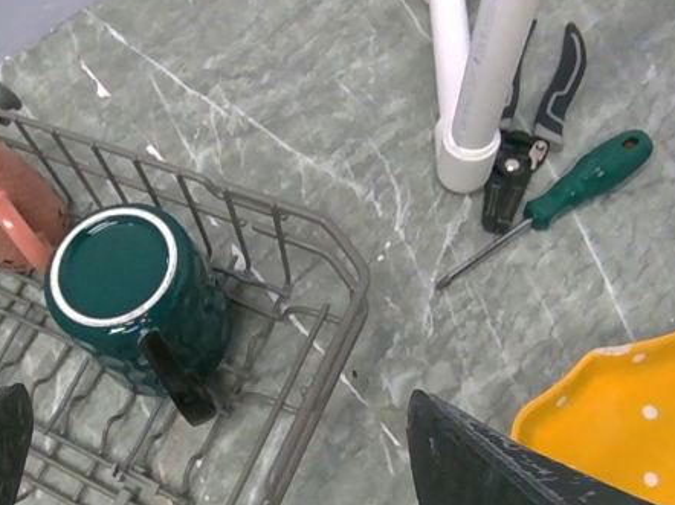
<question>Checking alignment with the scalloped bowl at column 648, row 418: does the arm go left or right? Tell me briefly.</question>
<answer>Right!</answer>
<question>State the distance between the gripper fingertips and the pliers at column 527, row 147. Roughly is fine. Tell me briefly.</question>
<answer>Around 37 centimeters, I'd say.</answer>
<question>Along the approach vector, what's the offset from the TCP to the scalloped bowl at column 648, row 418? Roughly is fine. Tell me briefly.</question>
<answer>Estimated 10 centimeters.</answer>
